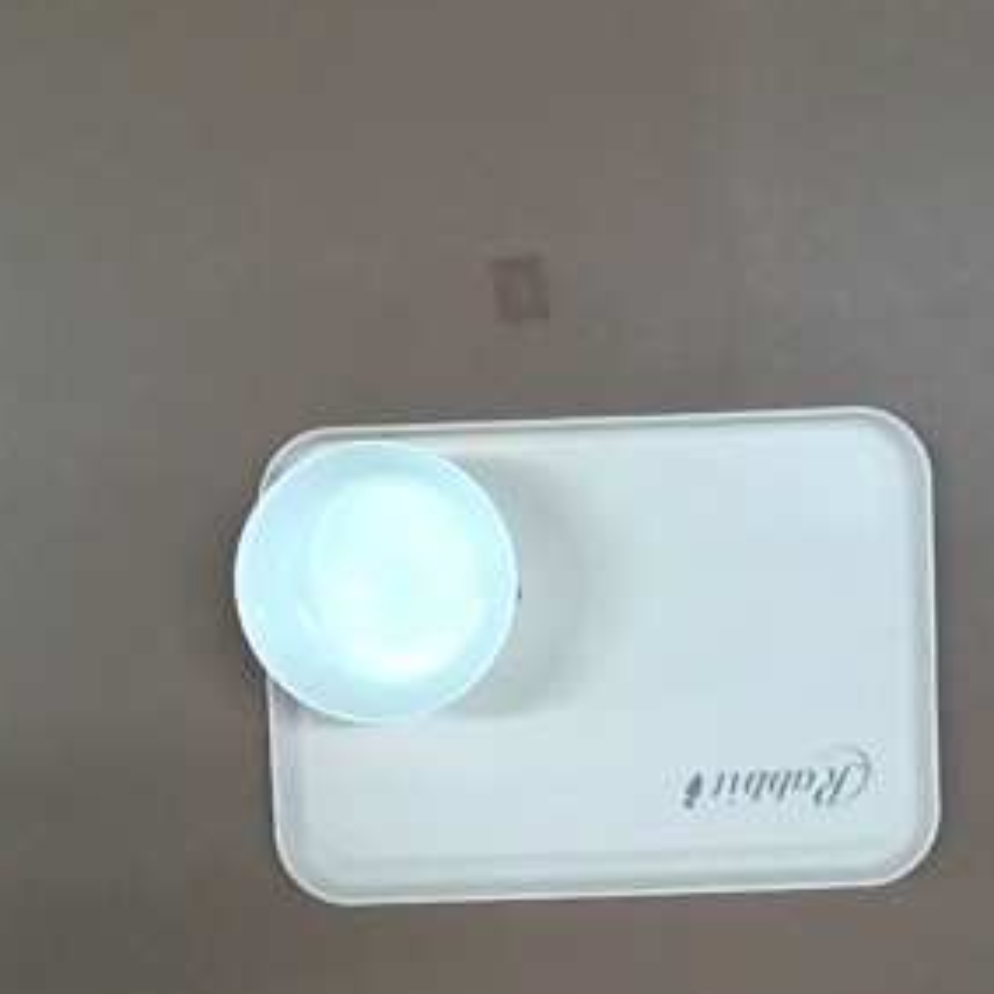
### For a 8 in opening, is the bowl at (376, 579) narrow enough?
yes

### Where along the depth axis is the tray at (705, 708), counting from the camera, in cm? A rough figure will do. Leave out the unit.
63

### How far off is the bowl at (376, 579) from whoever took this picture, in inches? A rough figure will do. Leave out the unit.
24

